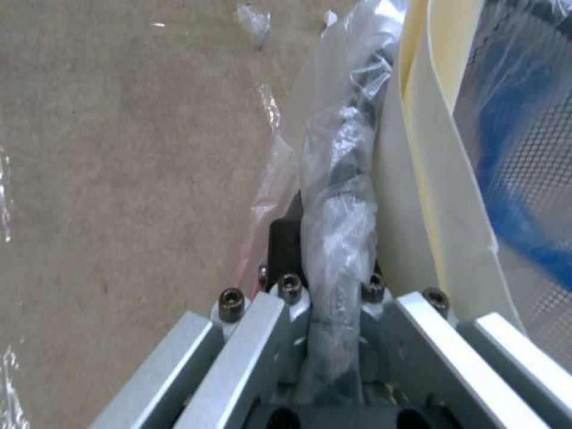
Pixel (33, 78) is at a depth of 52.2cm.
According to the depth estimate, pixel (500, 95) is 16.2cm from the camera.
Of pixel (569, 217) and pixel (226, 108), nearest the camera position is pixel (569, 217).
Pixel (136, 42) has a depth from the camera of 64.5cm.
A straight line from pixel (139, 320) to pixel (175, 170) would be 22.6cm long.
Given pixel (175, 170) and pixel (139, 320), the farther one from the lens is pixel (175, 170).
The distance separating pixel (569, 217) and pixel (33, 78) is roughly 74.1cm.
